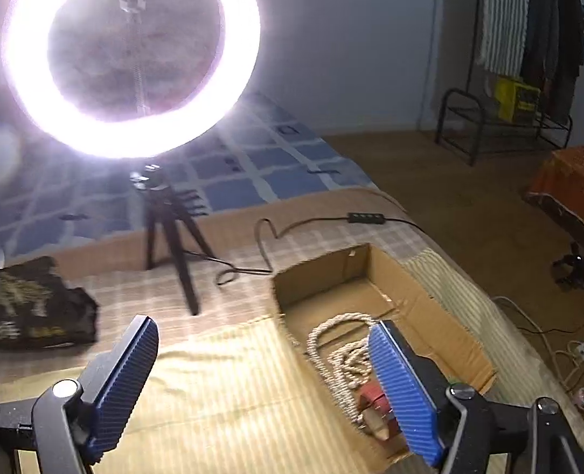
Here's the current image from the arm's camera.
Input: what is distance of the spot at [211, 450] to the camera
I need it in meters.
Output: about 0.282 m
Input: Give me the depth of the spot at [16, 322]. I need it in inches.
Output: about 12.2 in
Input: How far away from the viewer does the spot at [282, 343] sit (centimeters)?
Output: about 39.9 cm
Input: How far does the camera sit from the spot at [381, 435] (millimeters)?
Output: about 289 mm
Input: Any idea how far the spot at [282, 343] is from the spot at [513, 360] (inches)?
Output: about 12.9 in
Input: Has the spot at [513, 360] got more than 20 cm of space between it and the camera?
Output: yes
